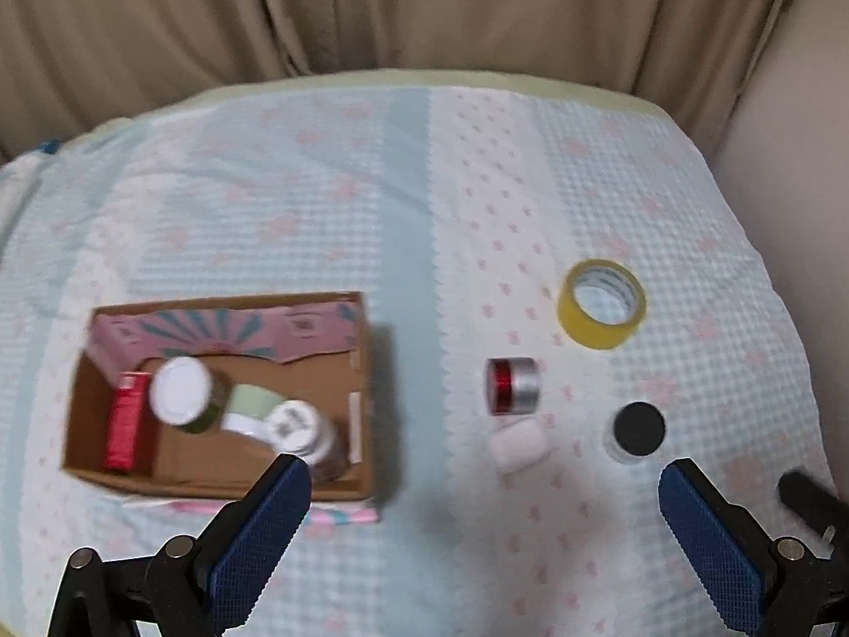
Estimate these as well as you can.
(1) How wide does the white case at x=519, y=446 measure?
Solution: 4.9 centimetres
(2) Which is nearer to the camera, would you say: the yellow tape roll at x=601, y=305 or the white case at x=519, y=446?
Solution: The white case
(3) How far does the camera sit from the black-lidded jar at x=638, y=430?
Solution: 31.1 centimetres
